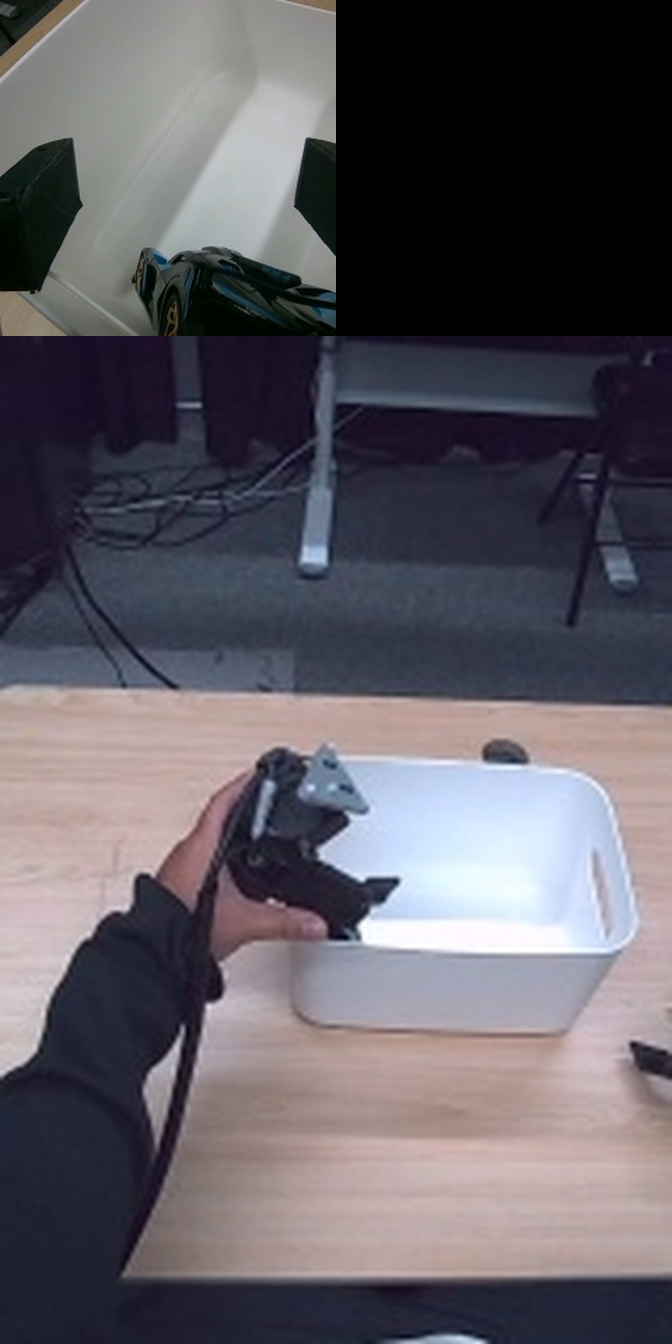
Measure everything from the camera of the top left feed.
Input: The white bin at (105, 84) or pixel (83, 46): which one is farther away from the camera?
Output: The white bin at (105, 84).
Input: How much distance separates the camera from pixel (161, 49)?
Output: 247 millimeters.
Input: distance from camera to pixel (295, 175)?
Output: 262 millimeters.
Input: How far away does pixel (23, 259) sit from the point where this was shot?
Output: 74 millimeters.
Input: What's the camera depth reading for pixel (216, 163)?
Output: 275 millimeters.
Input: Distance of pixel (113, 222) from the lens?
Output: 256 millimeters.
